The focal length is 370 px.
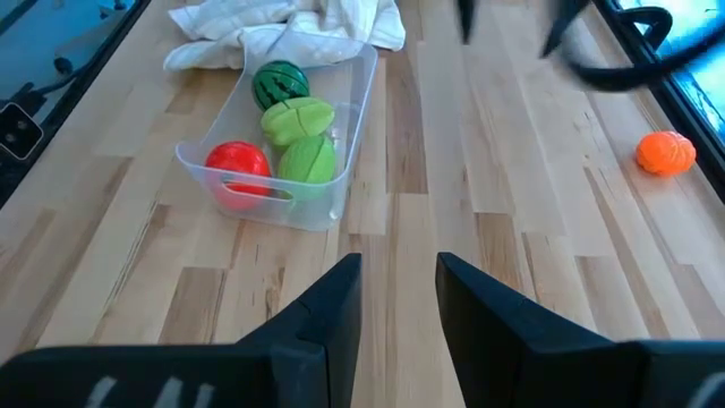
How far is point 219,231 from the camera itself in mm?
336

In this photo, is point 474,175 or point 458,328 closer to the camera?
point 458,328

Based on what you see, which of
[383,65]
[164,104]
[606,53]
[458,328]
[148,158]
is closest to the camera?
[458,328]

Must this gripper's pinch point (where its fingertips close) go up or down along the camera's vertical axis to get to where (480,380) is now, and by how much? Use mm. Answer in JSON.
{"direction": "down", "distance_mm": 17}

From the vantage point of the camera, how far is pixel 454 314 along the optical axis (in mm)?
88

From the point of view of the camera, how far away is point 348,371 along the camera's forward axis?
79 mm

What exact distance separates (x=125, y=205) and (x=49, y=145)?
0.417 feet

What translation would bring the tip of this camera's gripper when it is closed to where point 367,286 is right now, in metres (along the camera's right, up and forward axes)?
(-0.012, -0.049, 0.206)

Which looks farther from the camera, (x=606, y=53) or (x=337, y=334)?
(x=606, y=53)

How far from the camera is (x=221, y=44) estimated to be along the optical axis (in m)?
0.43

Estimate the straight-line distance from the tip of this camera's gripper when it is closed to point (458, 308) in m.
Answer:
0.03

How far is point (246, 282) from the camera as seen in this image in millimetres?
310

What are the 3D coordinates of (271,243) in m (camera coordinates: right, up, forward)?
(-0.088, -0.033, 0.333)

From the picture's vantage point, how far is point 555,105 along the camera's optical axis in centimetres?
46.5

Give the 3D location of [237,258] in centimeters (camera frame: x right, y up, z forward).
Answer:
(-11.5, -4.6, 32.2)

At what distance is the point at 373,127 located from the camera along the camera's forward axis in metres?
0.42

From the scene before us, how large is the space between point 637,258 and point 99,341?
46.8cm

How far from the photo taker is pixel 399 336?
0.29m

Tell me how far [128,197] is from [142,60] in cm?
22.4

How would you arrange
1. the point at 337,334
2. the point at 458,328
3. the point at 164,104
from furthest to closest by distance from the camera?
the point at 164,104, the point at 458,328, the point at 337,334

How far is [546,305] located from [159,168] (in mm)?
392

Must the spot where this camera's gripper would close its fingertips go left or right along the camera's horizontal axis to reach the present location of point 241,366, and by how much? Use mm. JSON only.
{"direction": "left", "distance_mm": 23}

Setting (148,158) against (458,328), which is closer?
(458,328)

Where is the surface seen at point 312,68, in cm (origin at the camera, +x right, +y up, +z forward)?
(-7.4, 18.0, 47.8)

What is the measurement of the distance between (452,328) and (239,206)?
0.28 meters

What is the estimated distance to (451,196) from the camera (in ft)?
1.23

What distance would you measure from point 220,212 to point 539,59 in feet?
1.55
